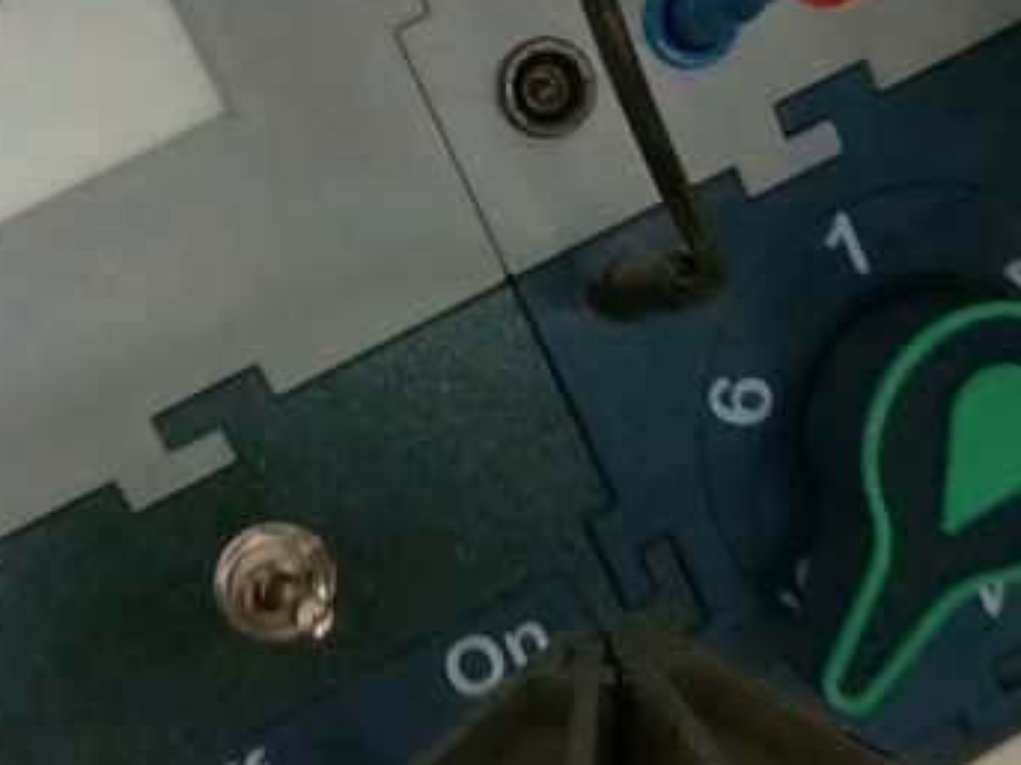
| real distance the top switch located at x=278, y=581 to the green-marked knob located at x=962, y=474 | 9.9 centimetres |
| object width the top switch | 1.7 centimetres |
